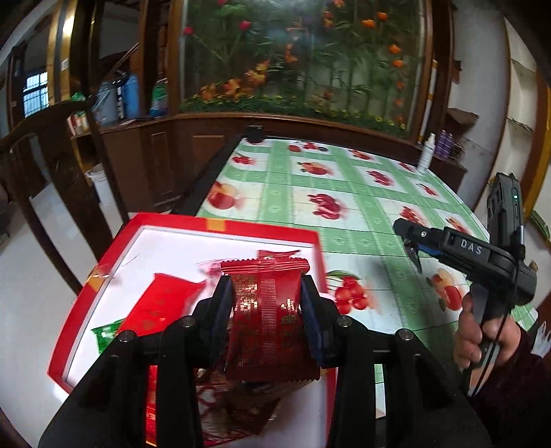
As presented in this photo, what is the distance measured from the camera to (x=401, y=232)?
0.661ft

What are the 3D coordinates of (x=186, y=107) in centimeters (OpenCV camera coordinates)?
(-54.8, -82.8, 123.8)

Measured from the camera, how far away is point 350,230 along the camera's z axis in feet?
1.125

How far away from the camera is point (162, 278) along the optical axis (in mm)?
203

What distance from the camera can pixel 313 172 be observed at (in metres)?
0.521

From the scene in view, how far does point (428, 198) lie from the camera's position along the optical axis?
488mm

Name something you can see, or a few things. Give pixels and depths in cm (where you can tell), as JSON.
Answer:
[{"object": "dark red snack packet", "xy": [269, 321], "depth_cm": 10.8}, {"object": "chair", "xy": [52, 166]}, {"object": "white spray bottle", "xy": [426, 155], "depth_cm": 62.2}]

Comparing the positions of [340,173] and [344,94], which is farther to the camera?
[344,94]

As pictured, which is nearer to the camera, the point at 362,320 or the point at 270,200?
the point at 362,320

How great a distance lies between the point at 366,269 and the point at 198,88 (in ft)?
4.836

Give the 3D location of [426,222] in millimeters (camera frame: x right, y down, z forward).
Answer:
(376, -9, 388)

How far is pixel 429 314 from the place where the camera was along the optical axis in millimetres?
210

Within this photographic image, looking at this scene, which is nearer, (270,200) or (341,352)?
(341,352)

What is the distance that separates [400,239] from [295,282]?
313mm

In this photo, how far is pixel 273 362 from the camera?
0.306 ft

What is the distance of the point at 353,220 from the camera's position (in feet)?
1.204

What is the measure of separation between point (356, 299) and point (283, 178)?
1.051ft

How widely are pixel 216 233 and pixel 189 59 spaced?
1433mm
